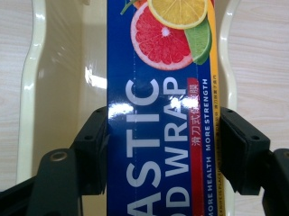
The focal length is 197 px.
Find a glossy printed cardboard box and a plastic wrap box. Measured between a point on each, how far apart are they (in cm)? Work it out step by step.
Glossy printed cardboard box: pixel (159, 135), depth: about 8.6 cm
Plastic wrap box: pixel (161, 108), depth: about 8.8 cm
Offset across the image: about 1.2 cm
Depth offset = 8.8 - 8.6 = 0.2 cm
Straight-line distance = sqrt(offset across the image^2 + depth offset^2) = sqrt(1.2^2 + 0.2^2) = 1.2 cm
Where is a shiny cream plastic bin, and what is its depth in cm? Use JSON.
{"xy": [36, 90], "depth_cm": 14.5}
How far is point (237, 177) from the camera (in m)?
0.077
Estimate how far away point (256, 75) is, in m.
0.343
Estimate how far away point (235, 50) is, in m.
0.336
